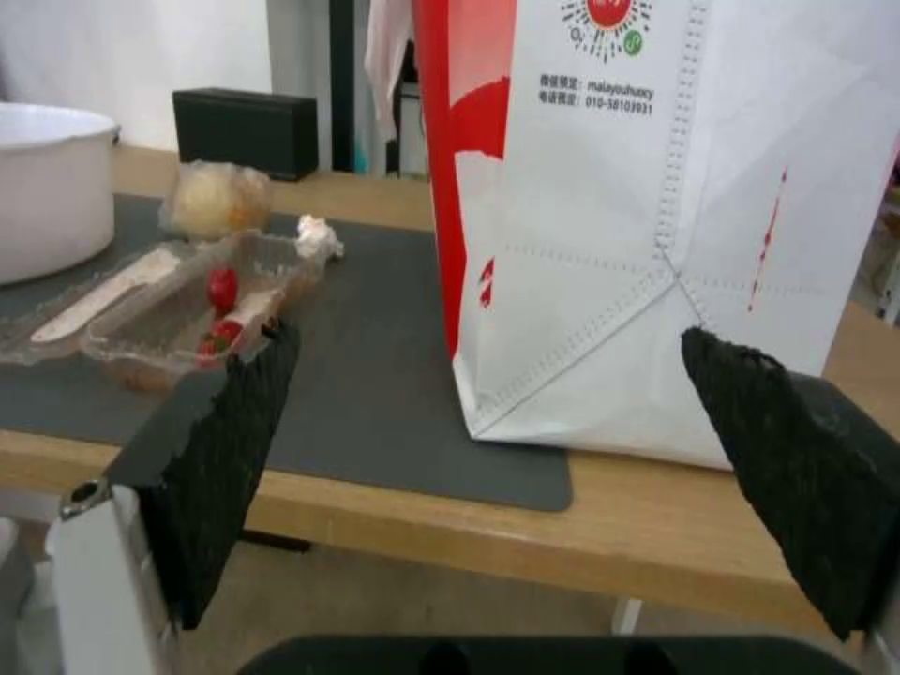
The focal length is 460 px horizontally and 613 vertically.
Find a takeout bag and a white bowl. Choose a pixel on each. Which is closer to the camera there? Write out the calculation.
Takeout bag: pixel (654, 167), depth ~ 22.9 cm
White bowl: pixel (54, 148), depth ~ 39.1 cm
Compare the depths: 22.9 < 39.1
Closer to the camera: takeout bag
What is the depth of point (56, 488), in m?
0.260
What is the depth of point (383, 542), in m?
0.248
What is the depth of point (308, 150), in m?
0.819
